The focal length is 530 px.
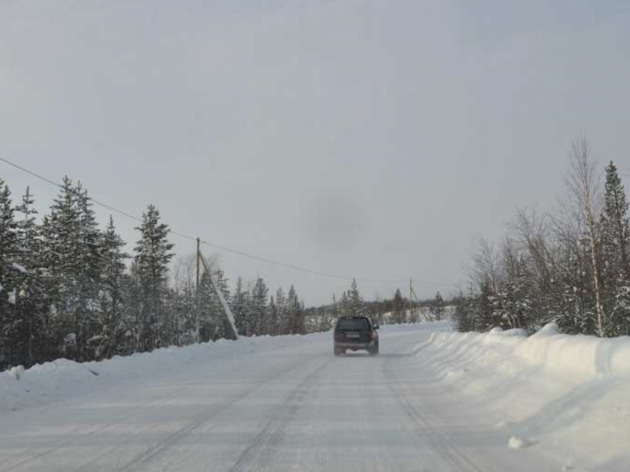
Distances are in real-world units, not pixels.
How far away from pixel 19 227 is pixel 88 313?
318 inches

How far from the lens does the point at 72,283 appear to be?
4294 cm

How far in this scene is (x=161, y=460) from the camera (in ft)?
18.6

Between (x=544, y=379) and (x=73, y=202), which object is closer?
(x=544, y=379)

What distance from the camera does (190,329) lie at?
61941 millimetres

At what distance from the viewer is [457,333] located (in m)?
25.3

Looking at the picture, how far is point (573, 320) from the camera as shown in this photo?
2566 cm

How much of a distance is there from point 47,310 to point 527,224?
107 feet

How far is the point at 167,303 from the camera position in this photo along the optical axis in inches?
2516

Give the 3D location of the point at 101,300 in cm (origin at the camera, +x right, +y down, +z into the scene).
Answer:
(-1678, 505, 4214)

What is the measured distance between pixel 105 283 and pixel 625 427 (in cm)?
4488

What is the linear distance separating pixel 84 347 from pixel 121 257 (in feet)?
45.2

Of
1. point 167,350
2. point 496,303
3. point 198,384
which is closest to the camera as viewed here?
point 198,384

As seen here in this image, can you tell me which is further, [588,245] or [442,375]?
[588,245]

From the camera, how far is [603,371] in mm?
7896

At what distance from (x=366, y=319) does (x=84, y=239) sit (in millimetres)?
30822

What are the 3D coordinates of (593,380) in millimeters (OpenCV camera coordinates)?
(4161, 2160, 7880)

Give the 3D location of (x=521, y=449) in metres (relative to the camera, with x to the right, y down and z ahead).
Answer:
(2.40, 2.48, 6.15)

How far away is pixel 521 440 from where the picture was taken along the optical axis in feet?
20.9

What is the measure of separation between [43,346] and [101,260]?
10.7 meters

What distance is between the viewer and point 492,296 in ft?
138

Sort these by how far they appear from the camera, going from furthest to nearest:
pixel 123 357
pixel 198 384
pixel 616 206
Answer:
pixel 616 206
pixel 123 357
pixel 198 384

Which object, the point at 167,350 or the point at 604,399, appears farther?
the point at 167,350
